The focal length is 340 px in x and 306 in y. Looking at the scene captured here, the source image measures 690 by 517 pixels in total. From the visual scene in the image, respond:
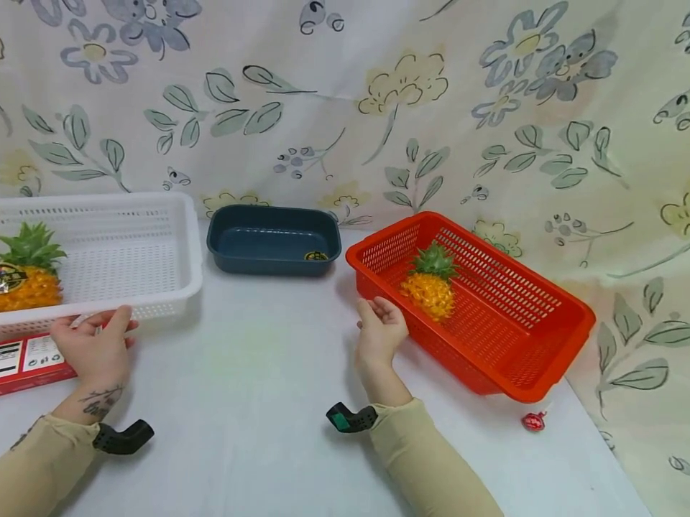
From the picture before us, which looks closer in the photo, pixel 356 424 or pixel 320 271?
pixel 356 424

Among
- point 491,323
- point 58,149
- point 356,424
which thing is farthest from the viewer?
point 491,323

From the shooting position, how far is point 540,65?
53.7 cm

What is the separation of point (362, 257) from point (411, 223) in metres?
0.149

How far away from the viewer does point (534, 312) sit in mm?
633

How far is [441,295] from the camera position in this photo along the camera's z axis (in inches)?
21.65

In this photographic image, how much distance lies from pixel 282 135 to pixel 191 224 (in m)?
0.221

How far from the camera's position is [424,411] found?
39.9 centimetres

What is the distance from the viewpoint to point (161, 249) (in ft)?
1.981

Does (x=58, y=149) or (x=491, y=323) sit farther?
(x=491, y=323)

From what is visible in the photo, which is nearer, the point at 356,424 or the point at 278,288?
the point at 356,424

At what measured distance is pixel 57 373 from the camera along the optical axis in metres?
0.406

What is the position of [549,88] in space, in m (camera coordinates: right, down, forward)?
(0.333, -0.310, 0.583)

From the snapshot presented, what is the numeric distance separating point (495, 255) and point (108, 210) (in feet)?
2.382

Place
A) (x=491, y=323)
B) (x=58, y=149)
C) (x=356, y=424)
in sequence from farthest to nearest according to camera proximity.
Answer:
1. (x=491, y=323)
2. (x=58, y=149)
3. (x=356, y=424)

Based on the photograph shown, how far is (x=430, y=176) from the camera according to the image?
672 millimetres

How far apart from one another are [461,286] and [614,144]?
342mm

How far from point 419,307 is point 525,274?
0.733 ft

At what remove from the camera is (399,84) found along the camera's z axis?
20.19 inches

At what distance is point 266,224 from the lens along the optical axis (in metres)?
0.708

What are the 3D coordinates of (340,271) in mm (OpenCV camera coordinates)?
(-10, 29, 670)

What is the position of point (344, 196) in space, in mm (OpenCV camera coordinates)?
(-1, -140, 687)

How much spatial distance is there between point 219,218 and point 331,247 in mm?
239
